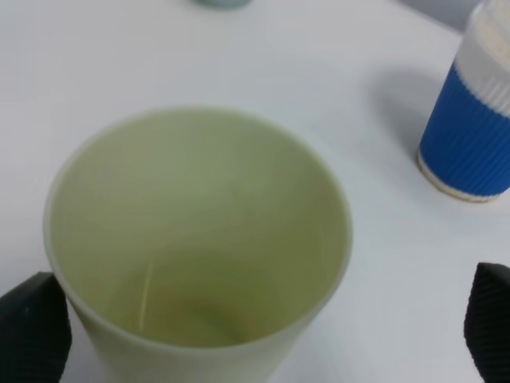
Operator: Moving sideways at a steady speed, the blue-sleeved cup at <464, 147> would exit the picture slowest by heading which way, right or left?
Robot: Left.
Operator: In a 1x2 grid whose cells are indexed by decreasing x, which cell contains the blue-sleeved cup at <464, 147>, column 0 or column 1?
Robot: Column 0.
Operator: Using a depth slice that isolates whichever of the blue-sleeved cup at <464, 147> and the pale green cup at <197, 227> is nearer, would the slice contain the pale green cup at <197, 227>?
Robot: Yes.
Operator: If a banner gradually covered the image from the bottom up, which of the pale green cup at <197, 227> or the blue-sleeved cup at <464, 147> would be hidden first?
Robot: The pale green cup.
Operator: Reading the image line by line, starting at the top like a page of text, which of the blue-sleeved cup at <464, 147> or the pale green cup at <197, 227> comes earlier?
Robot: The blue-sleeved cup.
